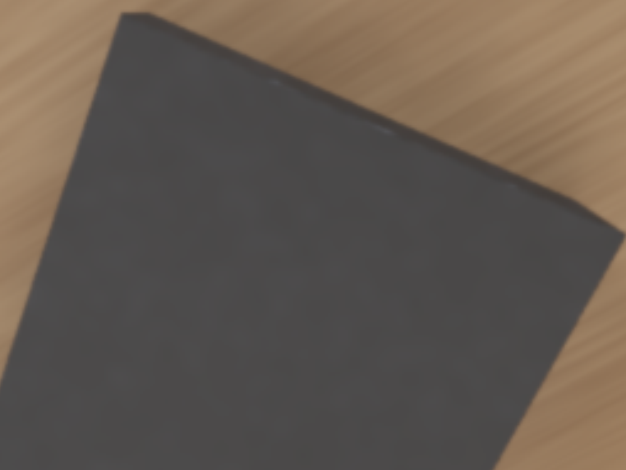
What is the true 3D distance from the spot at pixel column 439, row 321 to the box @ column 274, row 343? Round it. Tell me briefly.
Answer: About 2 inches.
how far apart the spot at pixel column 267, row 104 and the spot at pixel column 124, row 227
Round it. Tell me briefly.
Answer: 2 inches or so.
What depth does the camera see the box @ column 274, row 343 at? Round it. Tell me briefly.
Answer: Maybe 9 inches.
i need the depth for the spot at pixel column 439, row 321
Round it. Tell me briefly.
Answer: Roughly 9 inches.
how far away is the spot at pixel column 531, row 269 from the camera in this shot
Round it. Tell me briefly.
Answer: 9 inches or so.
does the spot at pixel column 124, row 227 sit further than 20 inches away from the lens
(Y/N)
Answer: N.
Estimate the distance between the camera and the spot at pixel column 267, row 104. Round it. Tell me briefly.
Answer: Estimated at 8 inches.
